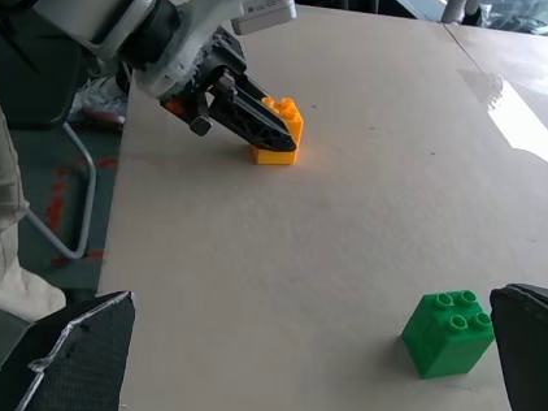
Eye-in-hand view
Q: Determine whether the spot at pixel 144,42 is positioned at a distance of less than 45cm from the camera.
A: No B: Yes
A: B
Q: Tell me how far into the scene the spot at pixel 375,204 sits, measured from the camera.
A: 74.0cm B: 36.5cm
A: B
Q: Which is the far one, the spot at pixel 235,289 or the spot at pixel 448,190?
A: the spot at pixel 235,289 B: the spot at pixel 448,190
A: B
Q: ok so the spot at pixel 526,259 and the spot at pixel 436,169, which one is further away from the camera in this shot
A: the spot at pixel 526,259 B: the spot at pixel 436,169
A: B
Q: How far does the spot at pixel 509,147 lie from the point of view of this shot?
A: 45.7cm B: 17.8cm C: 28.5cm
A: A
